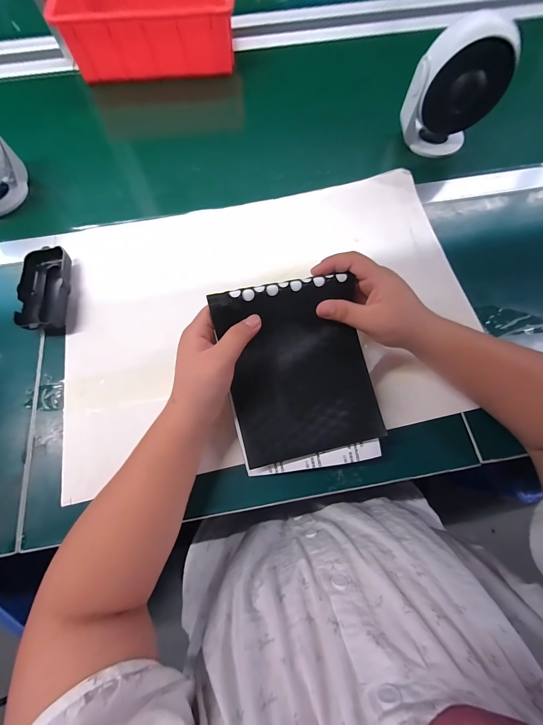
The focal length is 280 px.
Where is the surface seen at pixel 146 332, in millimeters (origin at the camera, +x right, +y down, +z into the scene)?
(-160, -38, 352)

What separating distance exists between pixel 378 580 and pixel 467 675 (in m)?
0.066

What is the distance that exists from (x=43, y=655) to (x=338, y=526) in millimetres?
250

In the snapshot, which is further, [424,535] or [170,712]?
[424,535]

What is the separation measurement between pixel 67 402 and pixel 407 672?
369 millimetres

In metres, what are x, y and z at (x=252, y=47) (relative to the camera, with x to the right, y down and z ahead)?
(-0.039, -0.651, 0.569)

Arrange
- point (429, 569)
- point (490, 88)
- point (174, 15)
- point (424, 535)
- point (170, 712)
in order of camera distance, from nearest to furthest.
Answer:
point (170, 712), point (429, 569), point (424, 535), point (490, 88), point (174, 15)

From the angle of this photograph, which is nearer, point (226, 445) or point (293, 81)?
point (226, 445)

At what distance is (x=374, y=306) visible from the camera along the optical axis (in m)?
0.246

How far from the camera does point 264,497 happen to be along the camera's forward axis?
0.947ft

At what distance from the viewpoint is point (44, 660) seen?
0.608ft

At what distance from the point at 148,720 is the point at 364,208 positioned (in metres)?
0.517

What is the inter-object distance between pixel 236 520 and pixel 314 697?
0.860ft

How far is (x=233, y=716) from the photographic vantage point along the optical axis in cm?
16.3

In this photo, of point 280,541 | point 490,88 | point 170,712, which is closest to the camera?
point 170,712

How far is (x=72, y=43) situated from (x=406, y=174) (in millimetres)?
580

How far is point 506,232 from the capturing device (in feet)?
1.221

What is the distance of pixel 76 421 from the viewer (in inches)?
11.88

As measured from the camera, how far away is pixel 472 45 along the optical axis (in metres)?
0.329

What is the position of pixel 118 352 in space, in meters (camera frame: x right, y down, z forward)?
(-0.186, -0.013, 0.337)

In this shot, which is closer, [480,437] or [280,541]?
[480,437]

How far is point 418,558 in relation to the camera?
214mm

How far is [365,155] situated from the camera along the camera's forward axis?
1.435 ft
